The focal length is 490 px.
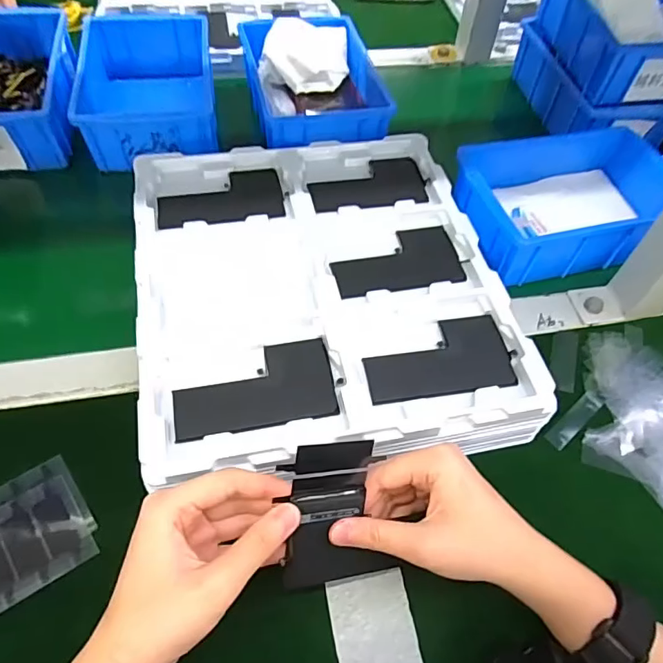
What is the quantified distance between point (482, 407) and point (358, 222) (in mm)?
196

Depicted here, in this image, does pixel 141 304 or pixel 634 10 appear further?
pixel 634 10

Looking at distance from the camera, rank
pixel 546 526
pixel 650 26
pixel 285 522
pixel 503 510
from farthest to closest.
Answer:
pixel 650 26 > pixel 546 526 > pixel 503 510 > pixel 285 522

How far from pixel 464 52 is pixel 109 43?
0.439 meters

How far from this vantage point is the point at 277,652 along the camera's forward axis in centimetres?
27.3

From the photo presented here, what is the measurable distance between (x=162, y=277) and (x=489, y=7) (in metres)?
0.555

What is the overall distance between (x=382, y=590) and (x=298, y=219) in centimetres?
29.8

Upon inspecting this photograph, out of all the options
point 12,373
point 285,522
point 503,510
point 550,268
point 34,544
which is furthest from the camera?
point 550,268

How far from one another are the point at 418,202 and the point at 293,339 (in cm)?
18.9

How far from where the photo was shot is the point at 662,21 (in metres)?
0.565

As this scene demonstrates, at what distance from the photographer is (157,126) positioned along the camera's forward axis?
1.689 feet

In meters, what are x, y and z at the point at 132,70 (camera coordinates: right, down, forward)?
(-0.233, -0.304, 0.633)

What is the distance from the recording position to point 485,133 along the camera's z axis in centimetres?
75.6

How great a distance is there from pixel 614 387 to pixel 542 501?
12.2cm

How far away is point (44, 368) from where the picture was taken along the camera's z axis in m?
0.390

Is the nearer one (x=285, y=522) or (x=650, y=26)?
(x=285, y=522)

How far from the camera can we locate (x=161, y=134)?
51.8 centimetres

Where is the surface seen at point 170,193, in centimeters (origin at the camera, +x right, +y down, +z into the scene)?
(-13.9, -11.8, 45.2)

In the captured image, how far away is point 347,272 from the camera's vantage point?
401 mm

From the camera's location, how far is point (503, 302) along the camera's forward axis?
0.385 metres

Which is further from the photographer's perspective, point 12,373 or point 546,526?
point 12,373

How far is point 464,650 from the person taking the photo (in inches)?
10.66

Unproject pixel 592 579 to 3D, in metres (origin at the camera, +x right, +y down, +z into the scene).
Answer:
(0.143, 0.135, 0.251)
